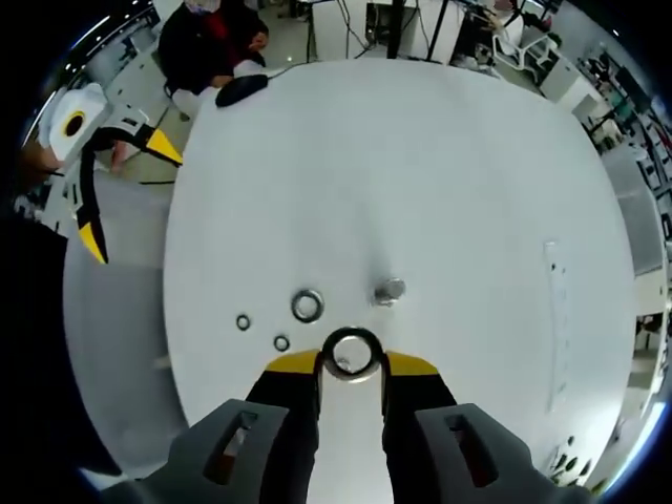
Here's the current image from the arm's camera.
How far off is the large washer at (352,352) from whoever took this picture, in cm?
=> 22.0
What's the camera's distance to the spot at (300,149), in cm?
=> 27.6
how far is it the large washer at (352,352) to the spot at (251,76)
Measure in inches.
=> 19.4
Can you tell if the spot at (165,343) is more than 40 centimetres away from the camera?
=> no
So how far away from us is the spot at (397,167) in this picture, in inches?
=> 10.5
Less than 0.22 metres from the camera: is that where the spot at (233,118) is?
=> no
